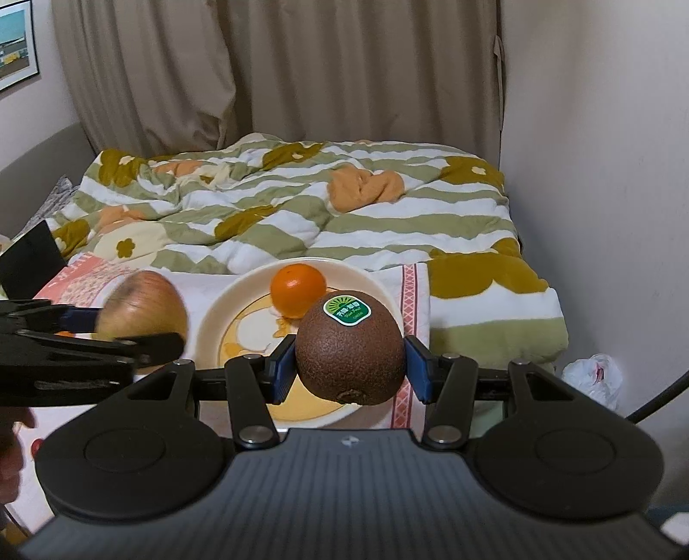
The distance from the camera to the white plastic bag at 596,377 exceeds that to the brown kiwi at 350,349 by 35 centimeters.
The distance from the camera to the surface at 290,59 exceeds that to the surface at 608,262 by 64 centimeters.
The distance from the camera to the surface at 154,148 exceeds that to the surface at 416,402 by 111 centimeters.
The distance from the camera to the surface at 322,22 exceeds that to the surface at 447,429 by 97 centimeters.
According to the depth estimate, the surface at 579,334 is 62 centimeters from the camera.
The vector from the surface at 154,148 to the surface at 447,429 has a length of 176 centimeters.
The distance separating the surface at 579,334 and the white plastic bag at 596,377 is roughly 18 centimeters.
